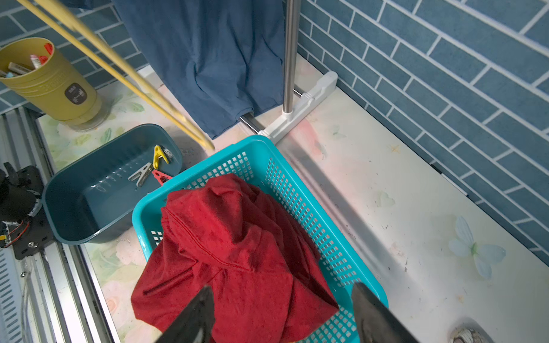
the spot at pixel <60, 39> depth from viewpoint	0.53m.
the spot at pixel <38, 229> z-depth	0.41m.
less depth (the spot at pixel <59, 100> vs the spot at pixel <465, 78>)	The spot at pixel <465, 78>.
